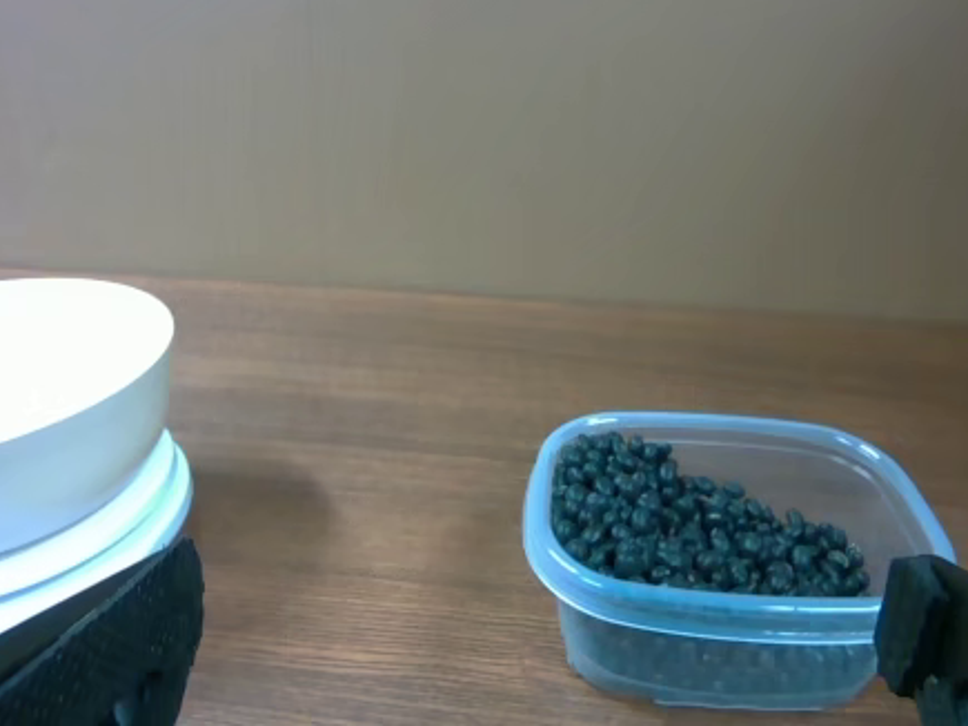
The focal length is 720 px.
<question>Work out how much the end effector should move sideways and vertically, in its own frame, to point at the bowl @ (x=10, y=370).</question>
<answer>left 0.29 meters; down 0.11 meters</answer>
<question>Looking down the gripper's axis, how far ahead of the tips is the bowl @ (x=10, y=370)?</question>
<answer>~0.26 meters</answer>
